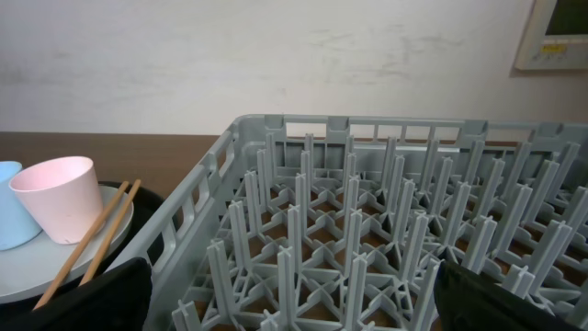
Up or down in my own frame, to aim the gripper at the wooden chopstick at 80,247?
Down.
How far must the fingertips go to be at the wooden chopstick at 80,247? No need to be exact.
12 inches.
